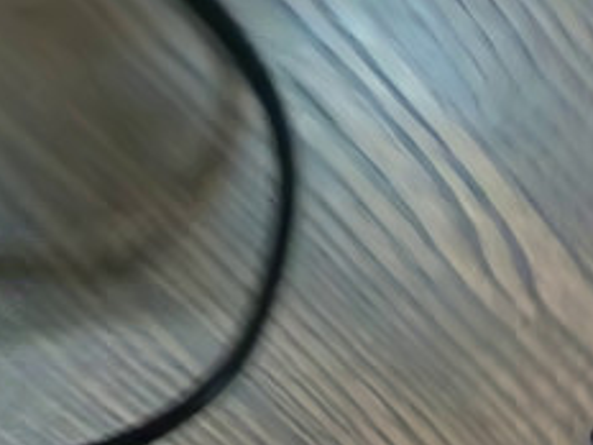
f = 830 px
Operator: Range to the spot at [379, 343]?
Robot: 19.7 cm
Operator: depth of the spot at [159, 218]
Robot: 17.3 cm
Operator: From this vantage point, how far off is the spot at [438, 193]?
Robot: 18.8 cm
